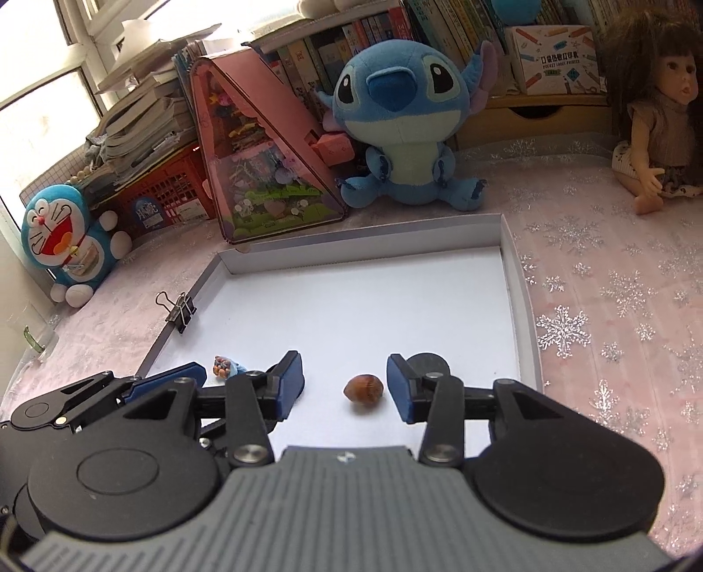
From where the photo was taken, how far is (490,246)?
10.35 inches

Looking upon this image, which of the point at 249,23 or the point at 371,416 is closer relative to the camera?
the point at 371,416

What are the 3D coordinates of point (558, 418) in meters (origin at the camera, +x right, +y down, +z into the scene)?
(0.051, 0.033, 0.062)

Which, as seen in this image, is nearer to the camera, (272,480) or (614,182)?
(272,480)

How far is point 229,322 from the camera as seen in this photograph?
301 millimetres

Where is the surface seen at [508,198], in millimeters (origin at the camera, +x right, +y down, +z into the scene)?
(172, -88, 314)

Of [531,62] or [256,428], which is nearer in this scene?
[256,428]

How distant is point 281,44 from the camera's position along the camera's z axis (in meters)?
0.362

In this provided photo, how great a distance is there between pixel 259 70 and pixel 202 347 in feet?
1.079

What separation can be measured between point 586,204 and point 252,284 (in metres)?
0.365

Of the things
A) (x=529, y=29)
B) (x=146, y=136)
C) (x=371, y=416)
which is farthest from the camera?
(x=146, y=136)

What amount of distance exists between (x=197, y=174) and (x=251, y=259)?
0.241 meters

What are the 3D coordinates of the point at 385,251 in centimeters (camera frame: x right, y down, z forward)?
(3.4, -2.7, 29.5)

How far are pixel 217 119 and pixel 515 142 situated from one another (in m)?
0.367

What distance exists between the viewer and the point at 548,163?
12.98 inches

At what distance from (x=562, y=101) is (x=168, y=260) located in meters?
0.620

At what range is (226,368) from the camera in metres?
0.237

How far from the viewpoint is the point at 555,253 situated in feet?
0.779

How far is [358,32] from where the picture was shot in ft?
1.127

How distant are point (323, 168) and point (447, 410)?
0.345 m

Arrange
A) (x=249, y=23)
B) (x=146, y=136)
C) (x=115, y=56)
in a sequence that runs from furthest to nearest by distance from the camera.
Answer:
(x=115, y=56)
(x=249, y=23)
(x=146, y=136)

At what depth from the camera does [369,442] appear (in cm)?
17.8

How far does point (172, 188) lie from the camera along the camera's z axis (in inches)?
19.77
